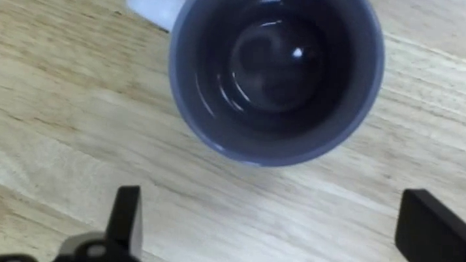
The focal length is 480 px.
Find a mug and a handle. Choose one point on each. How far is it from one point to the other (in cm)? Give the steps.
Mug: at (274, 26), depth ≈ 28.6 cm
Handle: at (155, 1), depth ≈ 22.0 cm
Offset in the image plane ≈ 6.7 cm
Depth offset = 28.6 - 22.0 = 6.6 cm
Straight-line distance = sqrt(offset in the image plane^2 + depth offset^2) = sqrt(6.7^2 + 6.6^2) = 9.4 cm
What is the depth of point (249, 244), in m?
0.339
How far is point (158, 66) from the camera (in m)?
0.330
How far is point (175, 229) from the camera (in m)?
0.348
